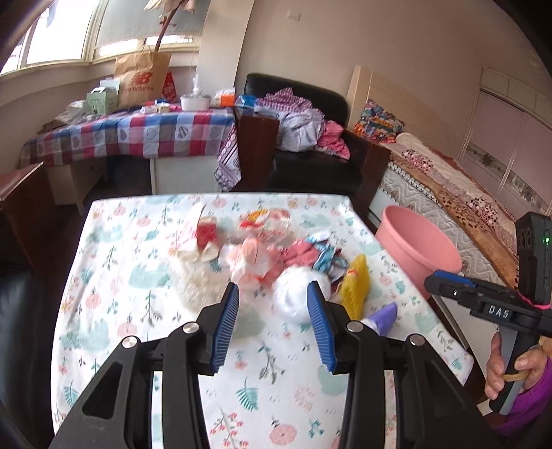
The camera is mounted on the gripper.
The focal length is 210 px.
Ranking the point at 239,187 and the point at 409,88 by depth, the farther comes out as the point at 409,88.
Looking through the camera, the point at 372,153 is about 1080 millimeters away.
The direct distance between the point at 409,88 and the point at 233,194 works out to 2232 millimeters.
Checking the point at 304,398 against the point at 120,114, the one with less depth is the point at 304,398.
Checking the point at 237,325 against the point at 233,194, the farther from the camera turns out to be the point at 233,194.
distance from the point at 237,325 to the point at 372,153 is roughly 1207 millimeters
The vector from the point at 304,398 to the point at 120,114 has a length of 1301 millimeters.
